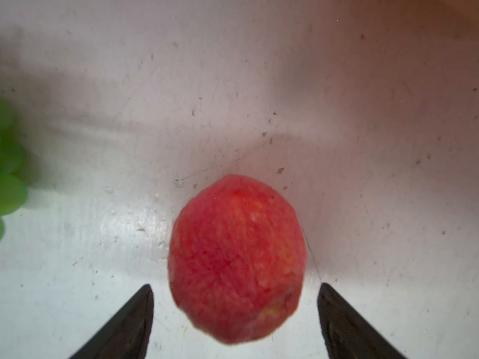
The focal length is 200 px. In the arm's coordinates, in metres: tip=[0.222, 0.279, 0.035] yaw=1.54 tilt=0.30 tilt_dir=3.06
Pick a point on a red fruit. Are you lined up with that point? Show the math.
Red fruit: pixel (220, 230)
Spot straight below the gripper: (237, 295)
Offset right in the picture ≈ -0.006 m
Offset up in the picture ≈ 0.037 m
Picture right, in the arm's axes = (cos(yaw), sin(yaw)) = (cos(1.54), sin(1.54)) = (0.031, 1.000)
Picture up, in the arm's axes = (-sin(yaw), cos(yaw)) = (-1.000, 0.031)
Move = offset right × picture right + offset up × picture up = -0.006 × (0.031, 1.000) + 0.037 × (-1.000, 0.031) = (-0.037, -0.005) m
Goal = tip + move = (0.222, 0.279) + (-0.037, -0.005) = (0.185, 0.274) m
Distance to move = √((-0.037)² + (-0.005)²) = 0.037 m
Lined up (within 0.02 m)? 0.037 ≥ 0.02, so no
